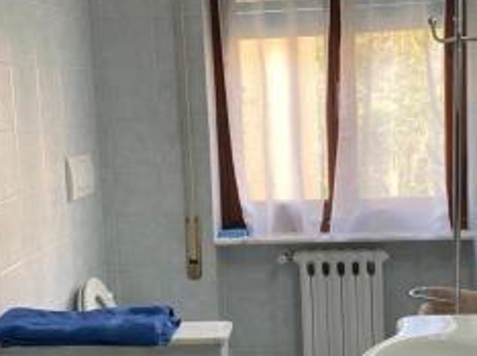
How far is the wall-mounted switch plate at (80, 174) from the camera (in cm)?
287.7
